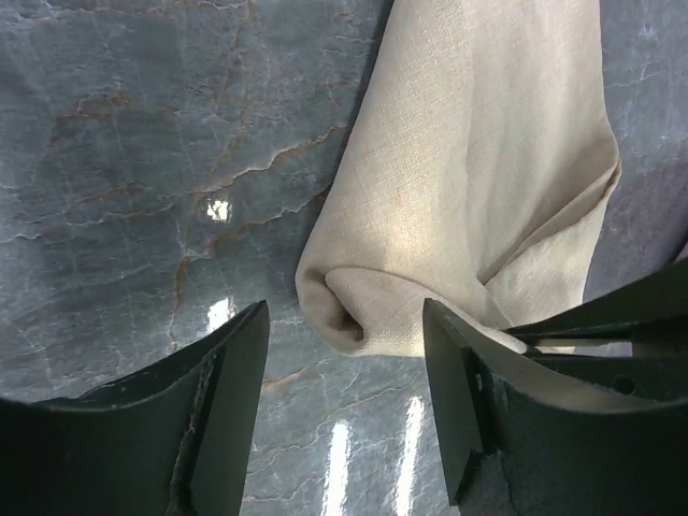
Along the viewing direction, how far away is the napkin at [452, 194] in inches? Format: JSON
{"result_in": 8.2}
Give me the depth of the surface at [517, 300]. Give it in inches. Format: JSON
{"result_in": 10.4}
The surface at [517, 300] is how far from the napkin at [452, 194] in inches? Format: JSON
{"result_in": 3.9}
